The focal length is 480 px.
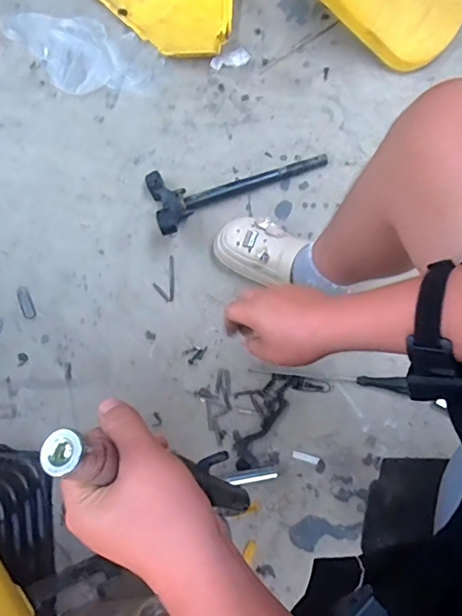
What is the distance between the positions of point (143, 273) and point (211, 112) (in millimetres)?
405

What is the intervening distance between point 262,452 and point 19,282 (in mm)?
585

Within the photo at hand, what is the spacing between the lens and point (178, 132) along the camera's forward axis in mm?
1072

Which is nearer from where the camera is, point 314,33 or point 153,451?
point 153,451

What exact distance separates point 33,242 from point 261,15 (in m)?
0.746

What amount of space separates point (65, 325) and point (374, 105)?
78.6 centimetres

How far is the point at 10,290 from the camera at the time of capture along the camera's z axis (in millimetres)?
966

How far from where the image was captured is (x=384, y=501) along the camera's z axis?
0.717 meters

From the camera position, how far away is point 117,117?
1.075 meters

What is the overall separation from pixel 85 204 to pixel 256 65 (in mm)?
509

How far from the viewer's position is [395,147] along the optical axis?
1.544 feet

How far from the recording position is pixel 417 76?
1.047 meters

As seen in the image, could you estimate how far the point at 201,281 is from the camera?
3.131 feet

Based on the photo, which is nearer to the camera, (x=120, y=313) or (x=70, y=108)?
(x=120, y=313)

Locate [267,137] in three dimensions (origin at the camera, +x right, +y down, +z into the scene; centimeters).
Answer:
(7.9, -36.7, 103.6)

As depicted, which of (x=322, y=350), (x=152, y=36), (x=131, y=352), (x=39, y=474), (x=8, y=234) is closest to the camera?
(x=322, y=350)

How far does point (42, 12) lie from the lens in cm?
116.9

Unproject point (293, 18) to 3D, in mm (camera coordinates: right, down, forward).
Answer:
(145, -676, 1124)

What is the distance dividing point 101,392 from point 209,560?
659 millimetres

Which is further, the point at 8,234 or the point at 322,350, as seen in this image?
the point at 8,234

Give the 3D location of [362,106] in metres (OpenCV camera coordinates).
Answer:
(0.281, -0.430, 1.026)

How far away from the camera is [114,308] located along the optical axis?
93.9cm

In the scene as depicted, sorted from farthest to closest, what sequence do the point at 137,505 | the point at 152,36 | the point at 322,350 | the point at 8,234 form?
the point at 152,36 > the point at 8,234 > the point at 322,350 > the point at 137,505
